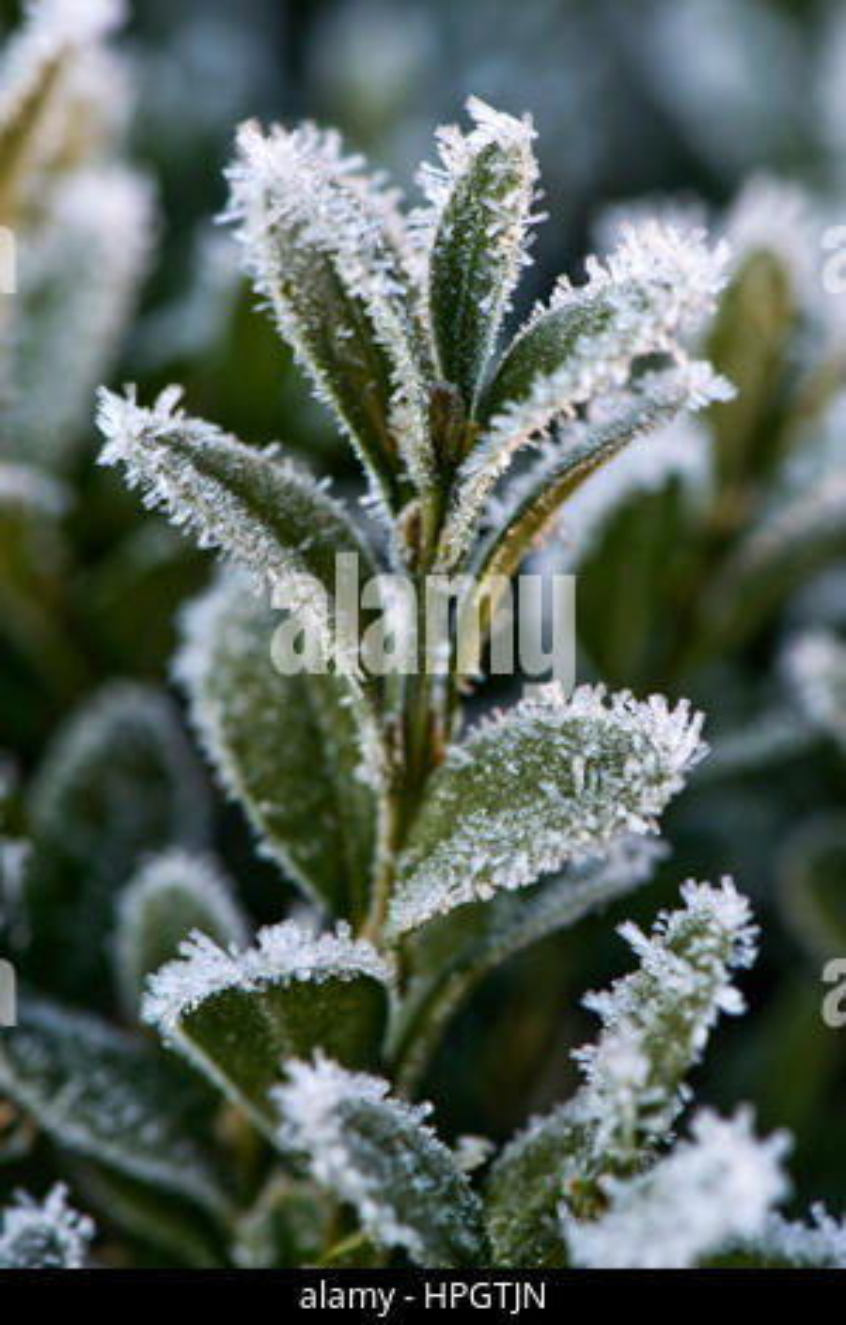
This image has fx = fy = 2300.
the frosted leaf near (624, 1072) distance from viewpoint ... 4in.
